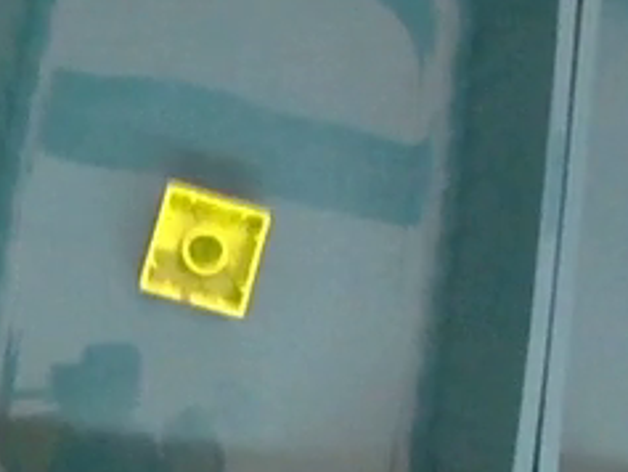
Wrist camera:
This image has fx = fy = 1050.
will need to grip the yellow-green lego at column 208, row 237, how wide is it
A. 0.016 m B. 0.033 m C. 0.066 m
B. 0.033 m
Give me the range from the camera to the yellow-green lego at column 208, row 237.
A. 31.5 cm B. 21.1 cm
A. 31.5 cm
